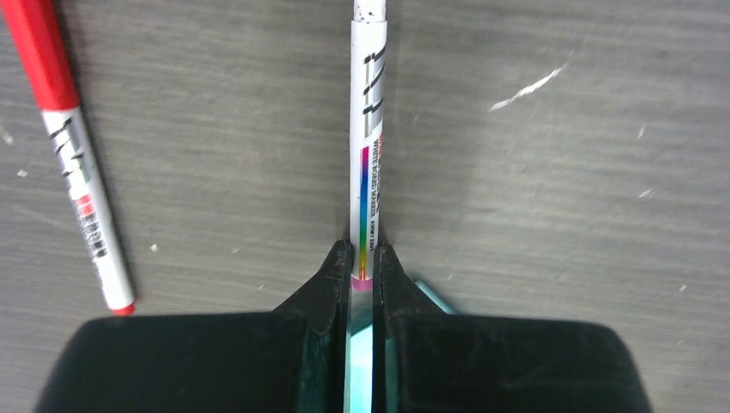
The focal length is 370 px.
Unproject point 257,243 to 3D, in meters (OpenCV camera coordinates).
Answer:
(-0.045, 0.015, 0.156)

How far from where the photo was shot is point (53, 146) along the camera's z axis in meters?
0.13

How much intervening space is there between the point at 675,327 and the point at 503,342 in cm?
18.8

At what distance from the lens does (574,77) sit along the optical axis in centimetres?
11.4

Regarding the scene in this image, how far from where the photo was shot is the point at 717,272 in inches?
5.83

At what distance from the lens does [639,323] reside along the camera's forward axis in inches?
6.51

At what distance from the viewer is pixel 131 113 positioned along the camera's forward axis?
0.13 metres

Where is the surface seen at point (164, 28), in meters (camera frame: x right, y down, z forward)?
(-0.062, -0.056, 0.114)

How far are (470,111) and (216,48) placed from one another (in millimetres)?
84

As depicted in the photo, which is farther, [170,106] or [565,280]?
[565,280]

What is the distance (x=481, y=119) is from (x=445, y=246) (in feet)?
0.17

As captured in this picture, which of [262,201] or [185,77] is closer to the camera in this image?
[185,77]

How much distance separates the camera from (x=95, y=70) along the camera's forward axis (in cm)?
12.3

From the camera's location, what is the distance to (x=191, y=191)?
0.475 ft

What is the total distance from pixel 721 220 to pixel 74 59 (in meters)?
0.23

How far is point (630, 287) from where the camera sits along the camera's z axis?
155mm

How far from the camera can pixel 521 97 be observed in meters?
0.12

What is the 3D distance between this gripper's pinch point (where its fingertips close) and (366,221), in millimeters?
24

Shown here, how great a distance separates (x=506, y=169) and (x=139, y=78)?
129mm

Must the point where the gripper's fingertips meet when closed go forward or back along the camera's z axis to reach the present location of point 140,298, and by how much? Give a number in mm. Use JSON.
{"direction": "forward", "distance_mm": 29}

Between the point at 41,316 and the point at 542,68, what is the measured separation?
0.26 metres

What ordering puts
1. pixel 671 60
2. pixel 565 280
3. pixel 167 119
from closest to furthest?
pixel 671 60
pixel 167 119
pixel 565 280

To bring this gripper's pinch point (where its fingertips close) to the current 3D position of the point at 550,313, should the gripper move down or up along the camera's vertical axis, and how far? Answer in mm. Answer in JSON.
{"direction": "down", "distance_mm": 29}

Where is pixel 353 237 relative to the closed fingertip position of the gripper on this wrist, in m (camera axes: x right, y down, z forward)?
(-0.002, -0.007, -0.014)

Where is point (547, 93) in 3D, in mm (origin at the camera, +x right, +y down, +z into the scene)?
(58, -37, 117)

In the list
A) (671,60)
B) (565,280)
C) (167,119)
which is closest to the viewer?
(671,60)

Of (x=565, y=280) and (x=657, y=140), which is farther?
(x=565, y=280)
